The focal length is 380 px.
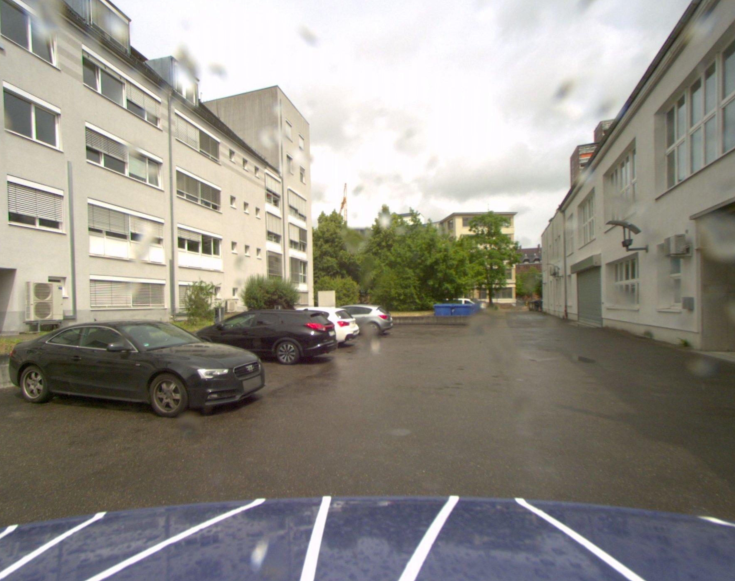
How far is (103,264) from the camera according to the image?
1441cm

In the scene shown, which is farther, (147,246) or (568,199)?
(568,199)

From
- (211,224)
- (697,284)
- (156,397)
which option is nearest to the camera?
(156,397)

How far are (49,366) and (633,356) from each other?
1320 centimetres

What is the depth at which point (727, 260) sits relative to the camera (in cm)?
1053

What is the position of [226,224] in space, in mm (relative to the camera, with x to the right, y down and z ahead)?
(-9237, -4208, 23540)

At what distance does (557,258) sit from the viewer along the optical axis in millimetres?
35535

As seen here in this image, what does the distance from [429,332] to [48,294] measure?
1645cm

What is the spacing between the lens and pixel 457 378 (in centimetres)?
820

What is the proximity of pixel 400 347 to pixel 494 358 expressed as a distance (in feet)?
11.8

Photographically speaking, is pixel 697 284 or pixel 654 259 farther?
pixel 654 259

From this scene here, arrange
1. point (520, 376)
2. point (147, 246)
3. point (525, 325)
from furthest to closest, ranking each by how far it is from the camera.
1. point (525, 325)
2. point (147, 246)
3. point (520, 376)

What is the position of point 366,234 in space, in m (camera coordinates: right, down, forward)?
(-0.76, -8.50, 58.67)

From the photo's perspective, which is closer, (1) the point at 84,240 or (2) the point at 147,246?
(1) the point at 84,240

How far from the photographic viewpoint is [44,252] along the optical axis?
1222 centimetres

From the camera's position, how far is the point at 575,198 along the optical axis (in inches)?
1062

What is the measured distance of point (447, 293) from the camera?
110 ft

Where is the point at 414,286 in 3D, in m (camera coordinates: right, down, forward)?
(3.55, -0.25, 31.58)

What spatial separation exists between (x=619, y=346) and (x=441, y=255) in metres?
18.1

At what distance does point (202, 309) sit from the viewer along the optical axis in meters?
14.7

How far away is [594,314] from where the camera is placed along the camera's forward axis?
73.6 feet

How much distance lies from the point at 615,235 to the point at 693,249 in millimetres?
7632

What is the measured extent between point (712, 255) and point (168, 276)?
66.6 feet
